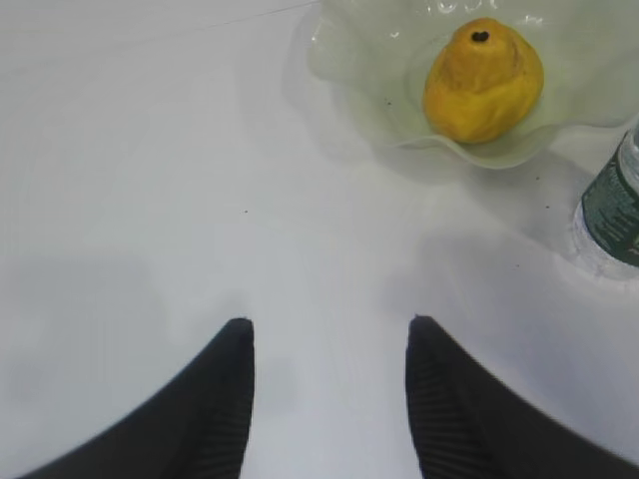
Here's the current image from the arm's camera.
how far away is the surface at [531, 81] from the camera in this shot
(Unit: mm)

297mm

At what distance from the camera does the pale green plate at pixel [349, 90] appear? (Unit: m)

0.324m

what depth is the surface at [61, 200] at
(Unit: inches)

14.7in

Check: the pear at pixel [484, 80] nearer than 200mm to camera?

no

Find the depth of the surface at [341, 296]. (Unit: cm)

30.5cm

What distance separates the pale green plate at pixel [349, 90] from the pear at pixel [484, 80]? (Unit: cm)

8.5cm

